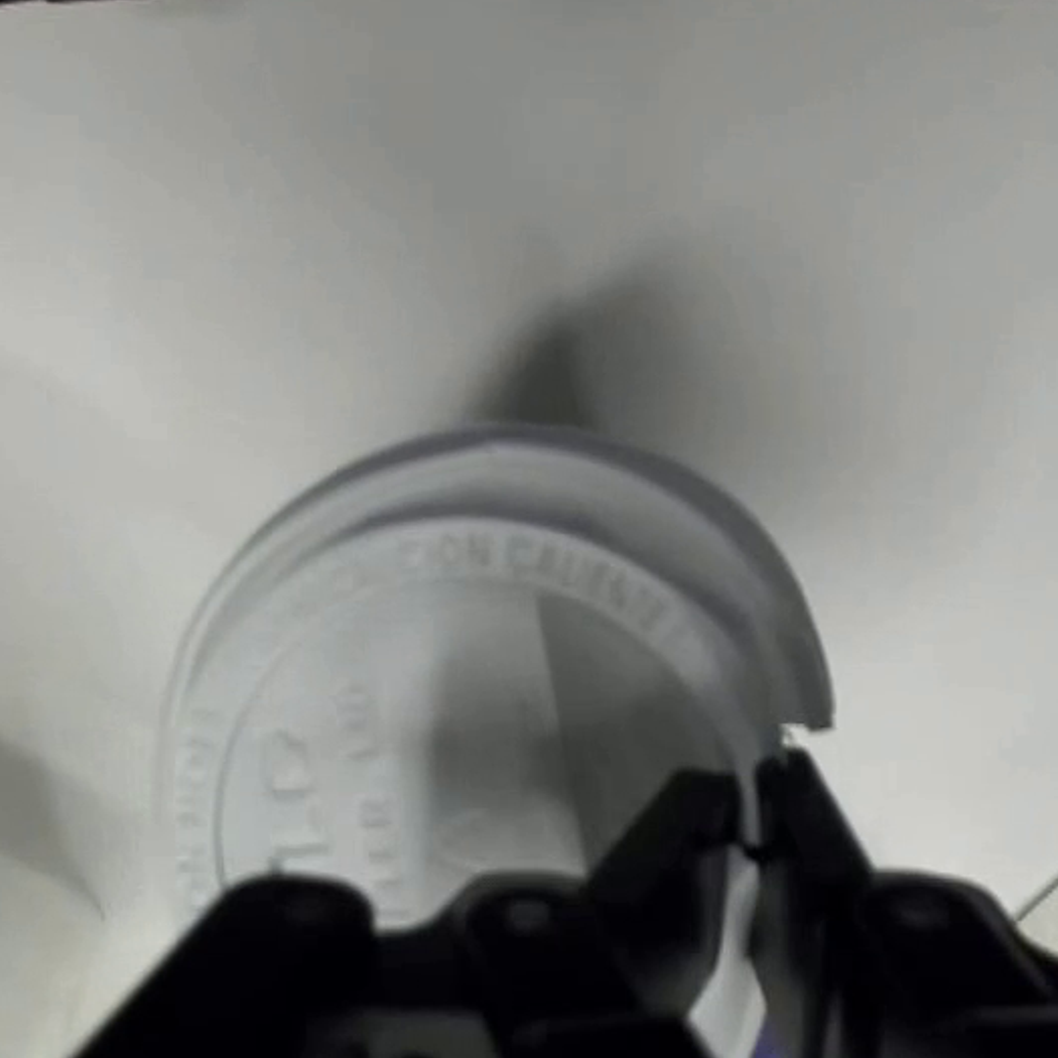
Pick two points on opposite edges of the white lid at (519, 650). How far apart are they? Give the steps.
Real size ~ 8.8 cm
Edges: (159, 758), (787, 571)
Size in pixels = sqrt((787 - 159)**2 + (758 - 571)**2) = 655 px
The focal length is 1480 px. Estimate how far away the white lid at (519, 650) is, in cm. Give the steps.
Depth = focal length * real size / size in pixels = 1480 * 8.8 / 655 = 19.9 cm
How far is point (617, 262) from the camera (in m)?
0.32
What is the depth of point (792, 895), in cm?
14.8
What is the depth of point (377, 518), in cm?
19.3
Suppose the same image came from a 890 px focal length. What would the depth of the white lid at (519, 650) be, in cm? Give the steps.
Depth = focal length * real size / size in pixels = 890 * 8.8 / 655 = 12.0 cm
